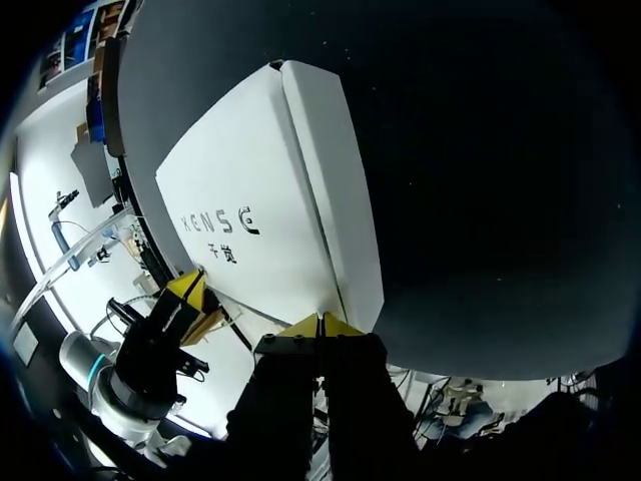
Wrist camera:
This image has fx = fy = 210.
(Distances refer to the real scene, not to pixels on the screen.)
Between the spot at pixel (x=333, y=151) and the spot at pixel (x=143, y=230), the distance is 54.2 inches.
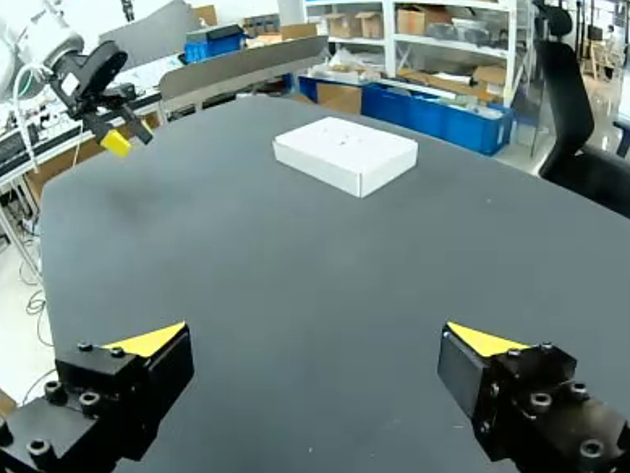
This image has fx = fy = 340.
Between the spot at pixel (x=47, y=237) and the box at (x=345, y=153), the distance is 21.2 inches.
